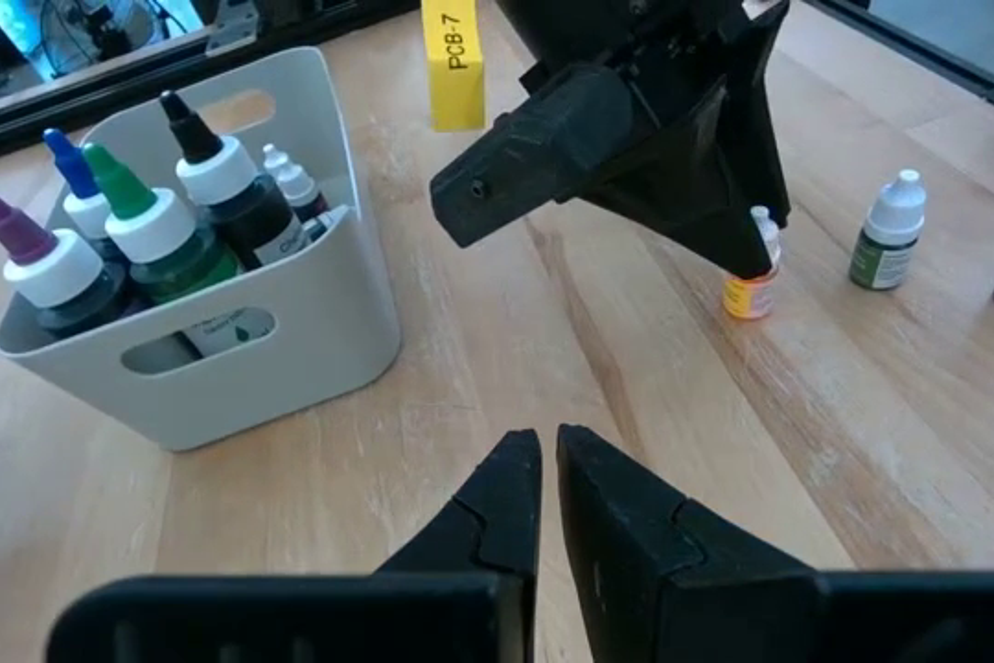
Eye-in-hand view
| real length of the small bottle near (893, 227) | 4.7 cm |
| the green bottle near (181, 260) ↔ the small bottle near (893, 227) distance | 26.0 cm |
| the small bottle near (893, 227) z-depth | 21.5 cm |
